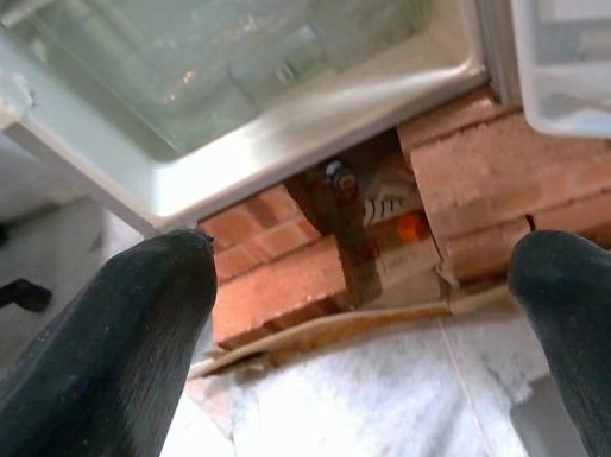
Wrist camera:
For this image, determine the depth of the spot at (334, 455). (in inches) 23.2
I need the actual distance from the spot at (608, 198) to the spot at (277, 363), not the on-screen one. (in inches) 18.4
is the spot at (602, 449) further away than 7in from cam No
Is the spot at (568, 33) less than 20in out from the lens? Yes
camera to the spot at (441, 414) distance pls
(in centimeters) 56.0
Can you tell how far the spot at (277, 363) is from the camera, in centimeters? 68.8
